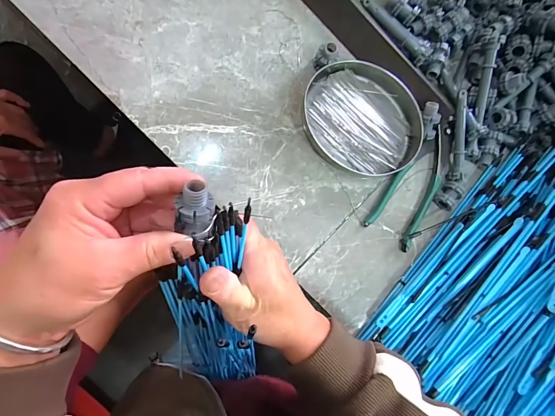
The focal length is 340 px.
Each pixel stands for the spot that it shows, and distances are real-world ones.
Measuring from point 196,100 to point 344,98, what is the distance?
0.542 feet

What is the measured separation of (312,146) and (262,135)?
0.058m

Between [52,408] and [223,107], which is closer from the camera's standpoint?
[52,408]

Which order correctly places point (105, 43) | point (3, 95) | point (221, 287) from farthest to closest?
point (3, 95) > point (105, 43) > point (221, 287)

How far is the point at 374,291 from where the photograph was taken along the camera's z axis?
379mm

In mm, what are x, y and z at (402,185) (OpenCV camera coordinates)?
(144, -26, 388)

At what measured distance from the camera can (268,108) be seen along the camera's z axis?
0.374 m

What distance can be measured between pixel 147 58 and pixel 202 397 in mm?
344

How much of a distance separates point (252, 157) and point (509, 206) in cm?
28.7

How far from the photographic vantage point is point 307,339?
24.6cm

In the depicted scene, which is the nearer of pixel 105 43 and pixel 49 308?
pixel 49 308

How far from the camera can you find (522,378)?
0.319 m

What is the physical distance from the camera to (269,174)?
1.216ft

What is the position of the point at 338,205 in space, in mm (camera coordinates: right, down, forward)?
(69, -3, 381)

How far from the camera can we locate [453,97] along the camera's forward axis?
0.383 meters

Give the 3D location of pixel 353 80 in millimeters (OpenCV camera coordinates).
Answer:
(86, -144, 381)

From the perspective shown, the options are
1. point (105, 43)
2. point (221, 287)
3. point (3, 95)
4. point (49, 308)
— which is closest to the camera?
point (49, 308)

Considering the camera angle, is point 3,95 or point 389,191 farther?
point 3,95

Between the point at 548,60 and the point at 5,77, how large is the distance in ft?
2.777

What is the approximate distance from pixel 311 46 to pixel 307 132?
0.099m

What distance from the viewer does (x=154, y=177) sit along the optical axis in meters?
0.190

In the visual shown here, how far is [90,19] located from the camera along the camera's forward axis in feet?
1.165

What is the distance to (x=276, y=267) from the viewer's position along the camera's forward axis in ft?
0.789
